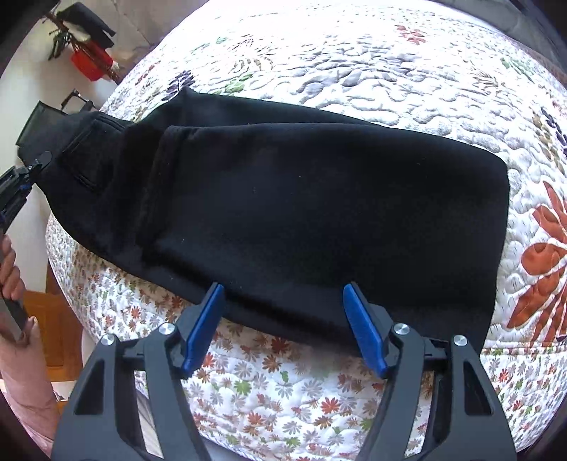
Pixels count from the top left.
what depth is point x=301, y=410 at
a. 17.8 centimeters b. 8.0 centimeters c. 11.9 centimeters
c
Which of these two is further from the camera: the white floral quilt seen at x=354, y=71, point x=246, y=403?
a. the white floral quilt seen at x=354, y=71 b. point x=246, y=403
a
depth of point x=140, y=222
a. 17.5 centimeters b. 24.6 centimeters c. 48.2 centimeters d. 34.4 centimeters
a
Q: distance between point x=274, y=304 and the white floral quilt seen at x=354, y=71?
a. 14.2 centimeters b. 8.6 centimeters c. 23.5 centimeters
c
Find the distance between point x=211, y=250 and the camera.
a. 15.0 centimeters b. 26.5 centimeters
a
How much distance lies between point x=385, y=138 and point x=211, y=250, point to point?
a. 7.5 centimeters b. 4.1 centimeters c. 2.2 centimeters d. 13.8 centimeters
d
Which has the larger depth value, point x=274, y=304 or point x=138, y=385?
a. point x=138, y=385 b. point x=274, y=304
a
